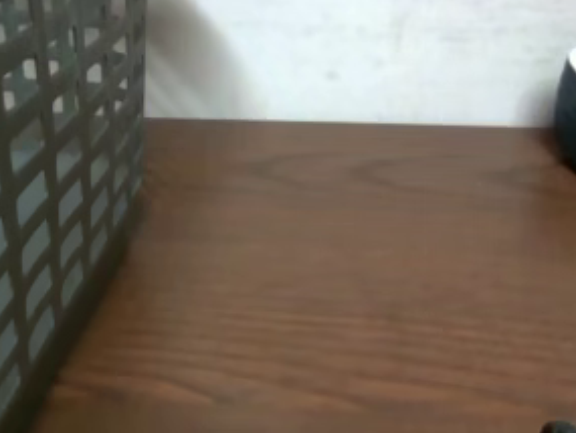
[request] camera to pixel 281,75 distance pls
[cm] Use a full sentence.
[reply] Along the camera's viewing axis, pixel 281,75 is 60.2 cm out.
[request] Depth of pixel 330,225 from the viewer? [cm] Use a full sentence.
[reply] Pixel 330,225 lies at roughly 46.3 cm from the camera.
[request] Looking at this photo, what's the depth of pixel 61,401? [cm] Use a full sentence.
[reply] Measured from the camera, pixel 61,401 is 31.5 cm away.
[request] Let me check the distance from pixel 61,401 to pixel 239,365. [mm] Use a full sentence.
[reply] Pixel 239,365 lies at a distance from pixel 61,401 of about 90 mm.
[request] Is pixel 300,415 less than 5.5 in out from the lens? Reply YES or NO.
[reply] NO
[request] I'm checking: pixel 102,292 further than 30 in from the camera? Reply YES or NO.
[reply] NO
